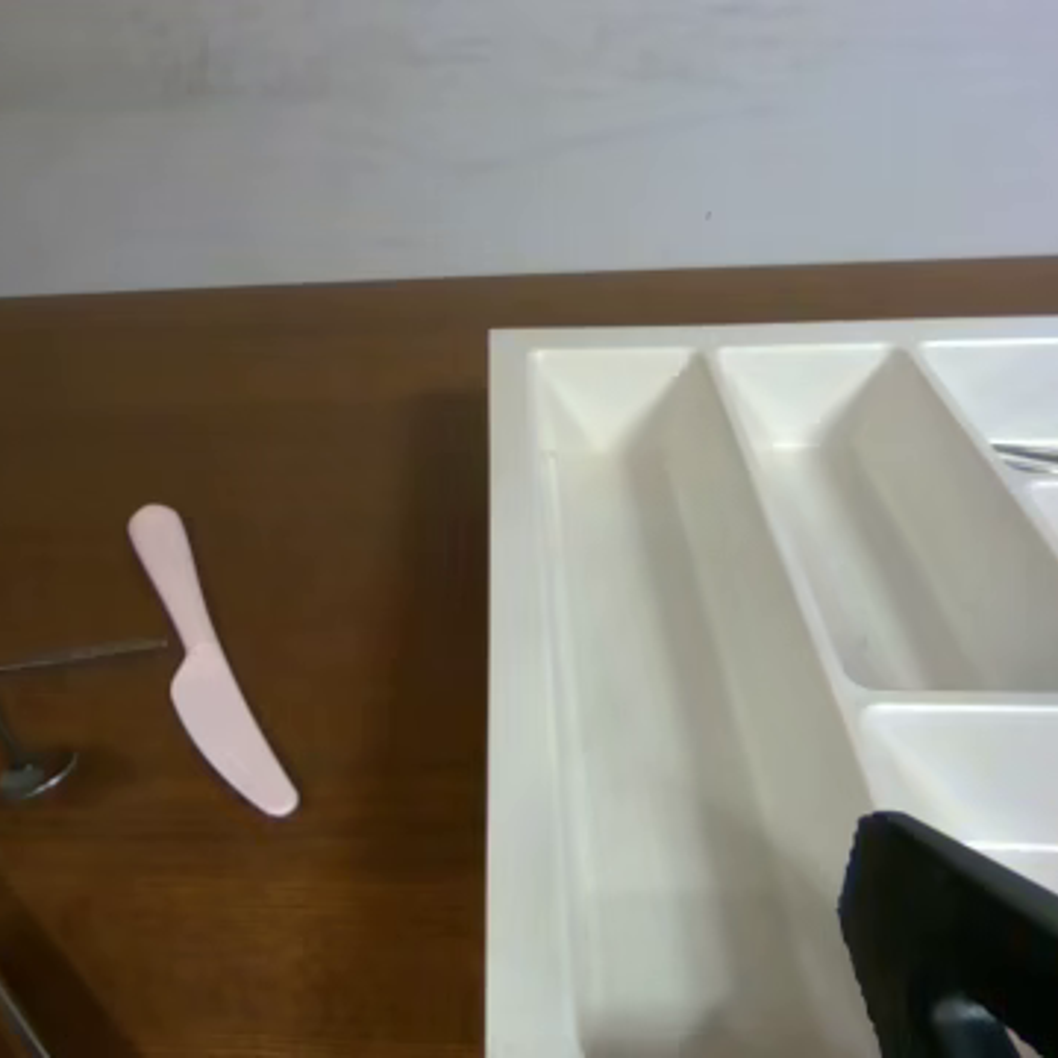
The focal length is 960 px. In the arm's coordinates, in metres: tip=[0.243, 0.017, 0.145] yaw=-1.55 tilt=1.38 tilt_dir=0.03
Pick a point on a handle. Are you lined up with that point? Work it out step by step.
Handle: at (157, 533)
Where the gripper would land, going straight down: below the image
Error right in the image ≈ -0.114 m
Error up in the image ≈ 0.265 m
Image right, in the arm's axes = (cos(yaw), sin(yaw)) = (cos(-1.55), sin(-1.55)) = (0.021, -1.000)
Image up, in the arm's axes = (-sin(yaw), cos(yaw)) = (1.000, 0.021)
Move = error right × image right + error up × image up = -0.114 × (0.021, -1.000) + 0.265 × (1.000, 0.021) = (0.263, 0.120) m
New position = tip + move = (0.243, 0.017) + (0.263, 0.120) = (0.506, 0.137) m
Length of the move = √(0.263² + 0.120²) = 0.289 m
Lined up (within 0.02 m)? 0.289 ≥ 0.02, so no
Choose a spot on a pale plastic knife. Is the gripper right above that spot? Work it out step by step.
Pale plastic knife: at (210, 706)
Where the gripper would land, going straight down: below the image
Error right in the image ≈ -0.075 m
Error up in the image ≈ 0.166 m
Image right, in the arm's axes = (cos(yaw), sin(yaw)) = (cos(-1.55), sin(-1.55)) = (0.021, -1.000)
Image up, in the arm's axes = (-sin(yaw), cos(yaw)) = (1.000, 0.021)
Move = error right × image right + error up × image up = -0.075 × (0.021, -1.000) + 0.166 × (1.000, 0.021) = (0.164, 0.078) m
New position = tip + move = (0.243, 0.017) + (0.164, 0.078) = (0.407, 0.095) m
Length of the move = √(0.164² + 0.078²) = 0.182 m
Lined up (within 0.02 m)? 0.182 ≥ 0.02, so no
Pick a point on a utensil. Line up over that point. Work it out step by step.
Utensil: at (33, 774)
Where the gripper would land, going straight down: below the image
Error right in the image ≈ -0.126 m
Error up in the image ≈ 0.139 m
Image right, in the arm's axes = (cos(yaw), sin(yaw)) = (cos(-1.55), sin(-1.55)) = (0.021, -1.000)
Image up, in the arm's axes = (-sin(yaw), cos(yaw)) = (1.000, 0.021)
Move = error right × image right + error up × image up = -0.126 × (0.021, -1.000) + 0.139 × (1.000, 0.021) = (0.136, 0.129) m
New position = tip + move = (0.243, 0.017) + (0.136, 0.129) = (0.379, 0.146) m
Length of the move = √(0.136² + 0.129²) = 0.187 m
Lined up to begin with (within 0.02 m)? 0.187 ≥ 0.02, so no
